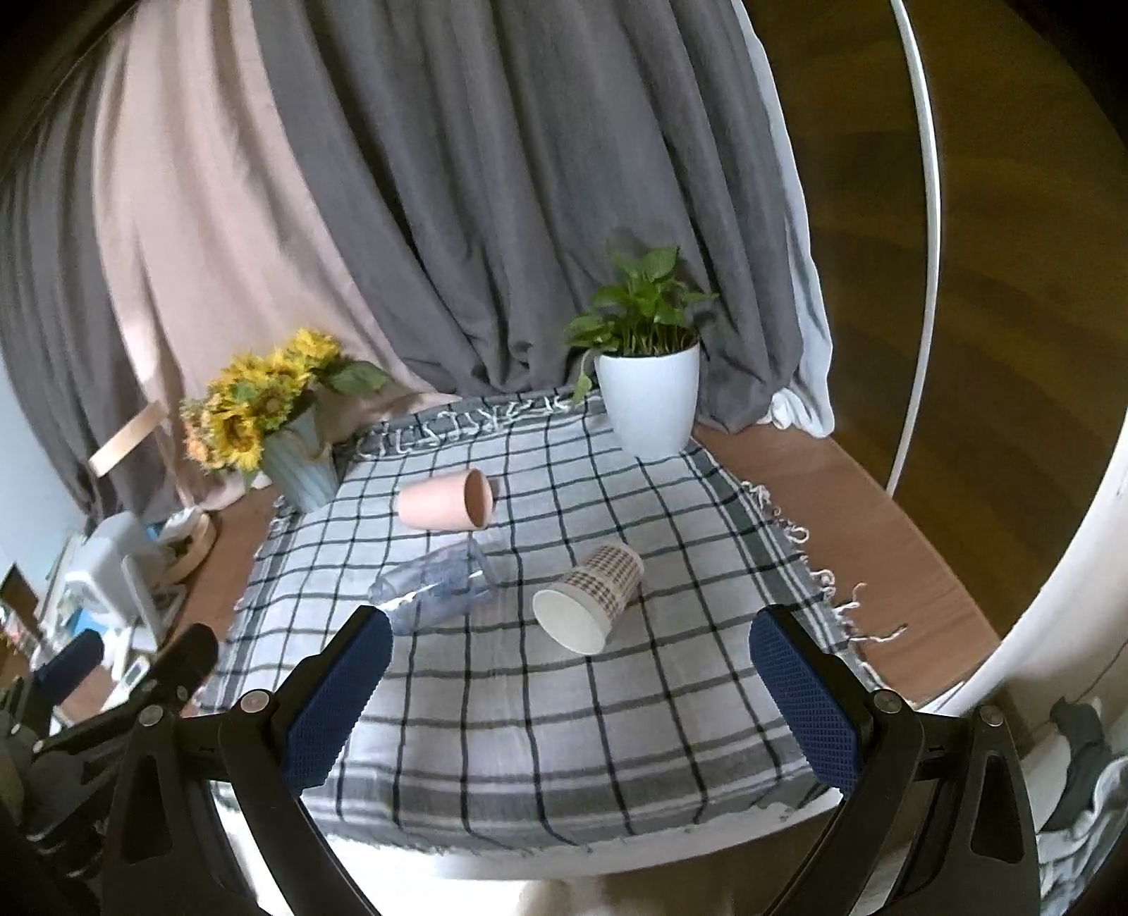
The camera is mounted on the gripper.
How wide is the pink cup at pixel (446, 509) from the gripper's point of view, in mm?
around 70 mm
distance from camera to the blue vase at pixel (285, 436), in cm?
around 52.5 cm
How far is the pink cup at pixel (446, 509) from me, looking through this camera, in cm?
around 49.0 cm
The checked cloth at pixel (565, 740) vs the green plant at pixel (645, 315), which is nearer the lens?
the checked cloth
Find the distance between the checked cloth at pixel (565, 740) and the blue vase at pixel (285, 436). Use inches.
around 21.2 in
